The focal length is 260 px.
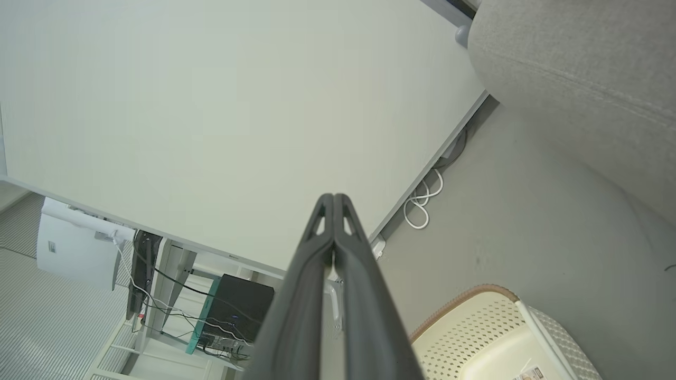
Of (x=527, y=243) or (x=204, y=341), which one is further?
(x=204, y=341)

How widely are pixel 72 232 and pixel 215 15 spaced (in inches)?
35.91

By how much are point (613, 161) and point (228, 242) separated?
97.0 cm

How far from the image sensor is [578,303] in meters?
0.394

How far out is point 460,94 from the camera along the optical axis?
2.240 feet

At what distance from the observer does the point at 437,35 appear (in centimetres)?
60.4

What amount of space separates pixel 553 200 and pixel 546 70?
1.225ft

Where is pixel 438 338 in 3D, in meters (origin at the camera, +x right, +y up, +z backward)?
(0.196, -0.285, -0.483)

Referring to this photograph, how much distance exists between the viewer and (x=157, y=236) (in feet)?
3.107

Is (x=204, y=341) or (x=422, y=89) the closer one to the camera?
(x=422, y=89)

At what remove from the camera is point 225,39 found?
0.585m

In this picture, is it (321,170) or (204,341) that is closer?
(321,170)

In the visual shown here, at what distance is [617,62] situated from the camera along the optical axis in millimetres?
164

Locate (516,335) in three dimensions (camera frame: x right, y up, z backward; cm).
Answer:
(32.3, -26.4, -44.4)

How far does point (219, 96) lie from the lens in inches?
25.72

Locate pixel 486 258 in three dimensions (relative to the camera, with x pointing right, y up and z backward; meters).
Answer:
(0.343, -0.160, -0.580)

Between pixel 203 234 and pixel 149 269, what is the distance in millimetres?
345

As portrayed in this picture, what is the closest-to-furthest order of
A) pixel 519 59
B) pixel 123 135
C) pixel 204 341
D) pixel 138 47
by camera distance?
pixel 519 59 → pixel 138 47 → pixel 123 135 → pixel 204 341

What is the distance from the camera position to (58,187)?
76.3 cm

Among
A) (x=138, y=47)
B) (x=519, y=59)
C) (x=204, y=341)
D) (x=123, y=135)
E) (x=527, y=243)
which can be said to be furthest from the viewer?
(x=204, y=341)

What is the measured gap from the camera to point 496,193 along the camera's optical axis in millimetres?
620

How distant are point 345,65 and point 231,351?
1989 millimetres

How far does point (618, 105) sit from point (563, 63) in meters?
0.064
